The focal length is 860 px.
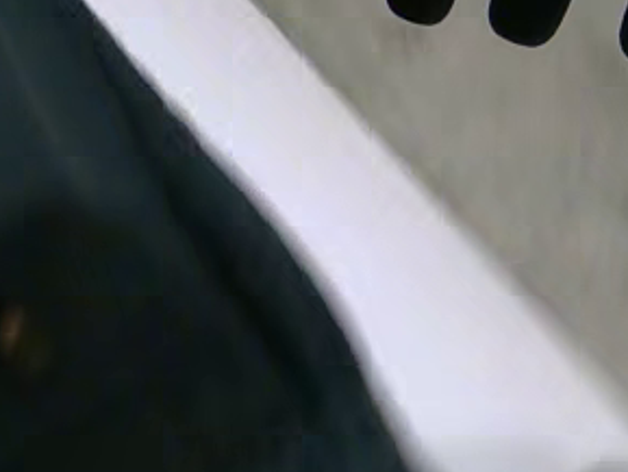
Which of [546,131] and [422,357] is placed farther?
[546,131]

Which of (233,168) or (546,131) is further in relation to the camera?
(546,131)

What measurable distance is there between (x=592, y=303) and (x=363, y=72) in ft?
0.797

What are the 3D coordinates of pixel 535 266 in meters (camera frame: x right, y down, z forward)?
(0.166, 0.023, 0.647)

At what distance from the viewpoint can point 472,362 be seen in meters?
0.467

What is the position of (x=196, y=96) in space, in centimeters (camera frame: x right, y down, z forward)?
(-6.1, -7.3, 44.9)

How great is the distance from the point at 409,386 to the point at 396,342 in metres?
0.029

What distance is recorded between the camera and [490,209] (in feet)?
2.129

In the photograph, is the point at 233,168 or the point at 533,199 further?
the point at 533,199

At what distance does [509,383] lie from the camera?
1.577 ft

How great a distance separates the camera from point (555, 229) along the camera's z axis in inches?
25.07

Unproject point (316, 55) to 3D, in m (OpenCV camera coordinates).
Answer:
(0.002, -0.139, 0.664)

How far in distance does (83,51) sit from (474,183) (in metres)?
0.347

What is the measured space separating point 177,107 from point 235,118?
5.1 centimetres

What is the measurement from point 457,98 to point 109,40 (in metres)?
0.300

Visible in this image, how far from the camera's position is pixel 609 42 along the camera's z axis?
0.596m

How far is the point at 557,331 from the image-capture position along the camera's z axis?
2.060ft

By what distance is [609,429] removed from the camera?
0.553 metres

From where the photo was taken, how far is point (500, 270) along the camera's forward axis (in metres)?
0.637

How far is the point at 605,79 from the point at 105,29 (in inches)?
13.89

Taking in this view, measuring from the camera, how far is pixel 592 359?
2.111ft
